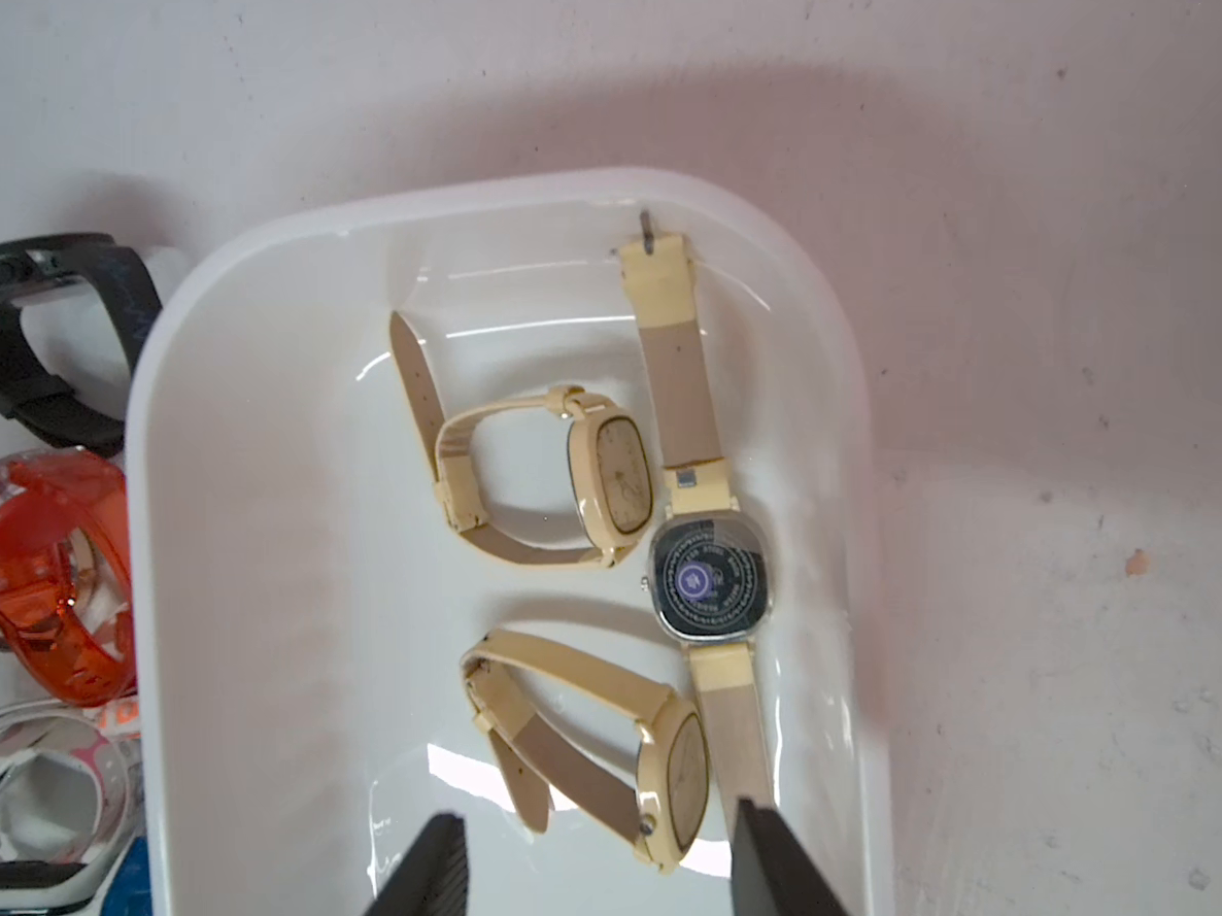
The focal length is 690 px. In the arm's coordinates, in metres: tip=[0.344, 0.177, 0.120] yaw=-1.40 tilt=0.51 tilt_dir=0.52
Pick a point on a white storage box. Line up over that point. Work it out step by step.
White storage box: at (273, 587)
Where the gripper would land: (680, 654)
Error right in the picture ≈ -0.116 m
Error up in the picture ≈ 0.015 m
Picture right, in the arm's axes = (cos(yaw), sin(yaw)) = (cos(-1.40), sin(-1.40)) = (0.170, -0.985)
Picture up, in the arm's axes = (-sin(yaw), cos(yaw)) = (0.985, 0.170)
Move = error right · picture right + error up · picture up = -0.116 · (0.170, -0.985) + 0.015 · (0.985, 0.170) = (-0.005, 0.117) m
Target = tip + move = (0.344, 0.177) + (-0.005, 0.117) = (0.339, 0.294) m
Distance to move = √((-0.005)² + 0.117²) = 0.117 m
Lined up before the move (within 0.02 m)? 0.117 ≥ 0.02, so no
